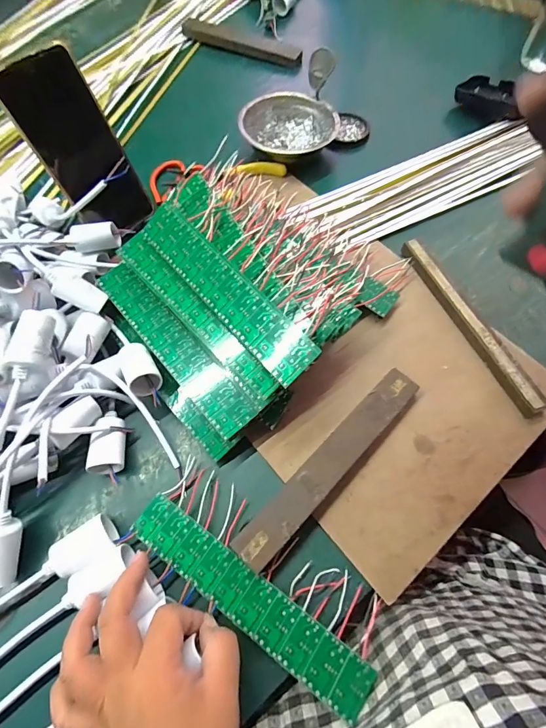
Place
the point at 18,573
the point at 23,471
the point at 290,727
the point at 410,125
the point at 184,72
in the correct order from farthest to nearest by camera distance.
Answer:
the point at 410,125 > the point at 184,72 > the point at 23,471 > the point at 18,573 > the point at 290,727

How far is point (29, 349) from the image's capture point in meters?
0.278

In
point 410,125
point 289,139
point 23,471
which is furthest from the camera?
point 410,125

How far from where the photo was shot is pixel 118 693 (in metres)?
0.218

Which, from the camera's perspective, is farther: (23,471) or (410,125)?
(410,125)

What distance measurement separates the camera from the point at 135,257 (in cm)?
34.2

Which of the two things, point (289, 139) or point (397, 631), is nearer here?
point (397, 631)

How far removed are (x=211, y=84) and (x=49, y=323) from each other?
48.8 cm

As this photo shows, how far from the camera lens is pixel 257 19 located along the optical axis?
625 millimetres

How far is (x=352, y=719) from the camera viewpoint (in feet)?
0.797

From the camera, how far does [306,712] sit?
0.261 meters

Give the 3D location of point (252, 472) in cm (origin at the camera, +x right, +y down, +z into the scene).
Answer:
(-1.8, 9.5, 32.8)

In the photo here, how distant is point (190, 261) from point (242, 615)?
27.9 centimetres

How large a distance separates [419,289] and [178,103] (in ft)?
1.480

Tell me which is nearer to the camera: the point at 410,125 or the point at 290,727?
the point at 290,727

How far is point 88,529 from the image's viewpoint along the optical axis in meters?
0.286

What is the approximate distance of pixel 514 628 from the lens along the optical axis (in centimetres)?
27.2

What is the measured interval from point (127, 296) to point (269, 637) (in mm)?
302

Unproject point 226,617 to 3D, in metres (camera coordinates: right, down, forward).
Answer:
(-0.034, 0.185, 0.271)

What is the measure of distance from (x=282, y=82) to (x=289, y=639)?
0.716m

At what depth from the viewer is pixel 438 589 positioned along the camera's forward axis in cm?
33.5

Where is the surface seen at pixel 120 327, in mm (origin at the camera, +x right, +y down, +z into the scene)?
(-147, -36, 359)

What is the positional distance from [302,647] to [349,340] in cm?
25.8
